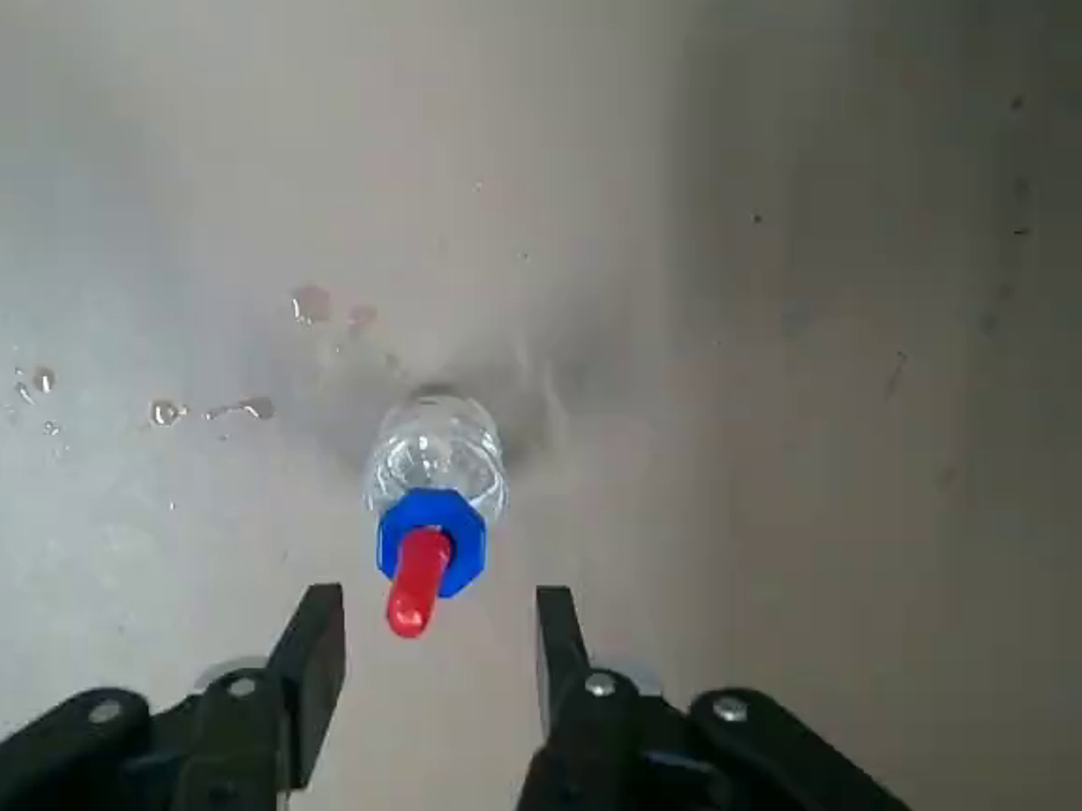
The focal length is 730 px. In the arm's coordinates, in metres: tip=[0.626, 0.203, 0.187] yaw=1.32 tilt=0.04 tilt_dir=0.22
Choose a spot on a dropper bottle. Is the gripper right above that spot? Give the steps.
Dropper bottle: pixel (439, 473)
Spot straight below the gripper: (451, 495)
Offset right in the picture ≈ -0.004 m
Offset up in the picture ≈ 0.001 m
Picture right, in the arm's axes = (cos(yaw), sin(yaw)) = (cos(1.32), sin(1.32)) = (0.248, 0.969)
Picture up, in the arm's axes = (-sin(yaw), cos(yaw)) = (-0.969, 0.248)
Move = offset right · picture right + offset up · picture up = -0.004 · (0.248, 0.969) + 0.001 · (-0.969, 0.248) = (-0.002, -0.004) m
Goal = tip + move = (0.626, 0.203) + (-0.002, -0.004) = (0.624, 0.199) m
Length of the move = √((-0.002)² + (-0.004)²) = 0.004 m
Lined up (within 0.02 m)? 0.004 < 0.02, so yes
